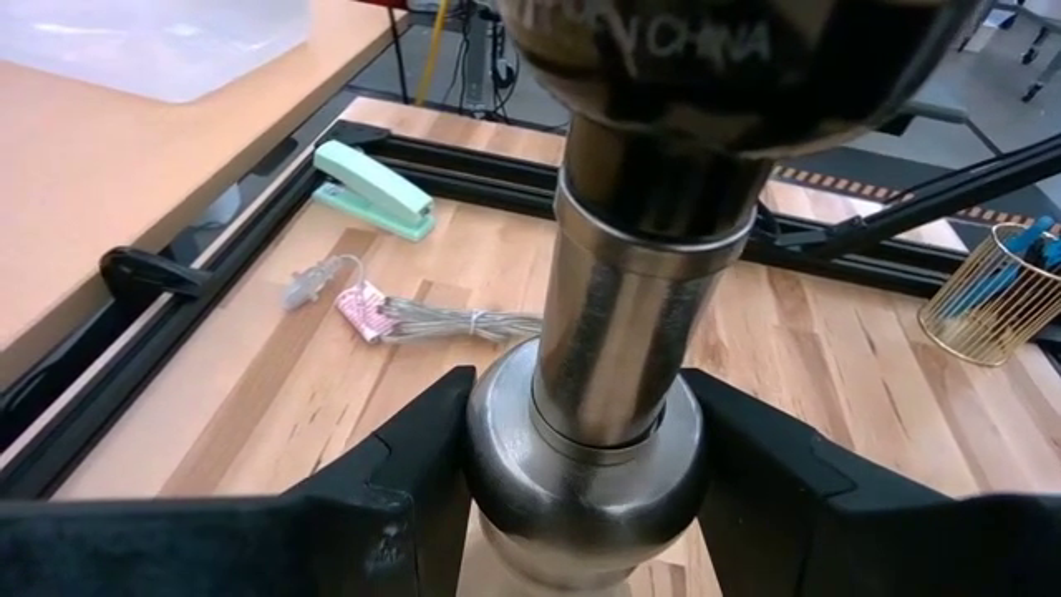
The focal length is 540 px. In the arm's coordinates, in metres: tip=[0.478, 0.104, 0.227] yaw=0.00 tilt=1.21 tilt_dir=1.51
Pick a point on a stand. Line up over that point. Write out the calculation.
Stand: at (584, 473)
Going straight down, the gripper lands: below the image
Error right in the image ~ -0.005 m
Error up in the image ~ -0.027 m (as if seen from straight overhead; perspective puts the point's pixel above the landing spot)
Image right, in the arm's axes = (cos(yaw), sin(yaw)) = (cos(0.00), sin(0.00)) = (1.000, 0.000)
Image up, in the arm's axes = (-sin(yaw), cos(yaw)) = (0.000, 1.000)
Move = error right * image right + error up * image up = -0.005 * (1.000, 0.000) + (-0.027) * (0.000, 1.000) = (-0.005, -0.027) m
Target = tip + move = (0.478, 0.104) + (-0.005, -0.027) = (0.473, 0.077) m
Length of the move = sqrt((-0.005)**2 + (-0.027)**2) = 0.027 m
Lined up before moving (within 0.02 m)? 0.027 >= 0.02, so no
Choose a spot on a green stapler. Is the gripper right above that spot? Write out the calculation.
Green stapler: at (373, 186)
Going straight down, the gripper lands: below the image
Error right in the image ~ -0.119 m
Error up in the image ~ 0.312 m
Image right, in the arm's axes = (cos(yaw), sin(yaw)) = (cos(0.00), sin(0.00)) = (1.000, 0.000)
Image up, in the arm's axes = (-sin(yaw), cos(yaw)) = (0.000, 1.000)
Move = error right * image right + error up * image up = -0.119 * (1.000, 0.000) + 0.312 * (0.000, 1.000) = (-0.119, 0.312) m
Target = tip + move = (0.478, 0.104) + (-0.119, 0.312) = (0.359, 0.416) m
Length of the move = sqrt((-0.119)**2 + 0.312**2) = 0.334 m
Lined up (within 0.02 m)? 0.334 >= 0.02, so no
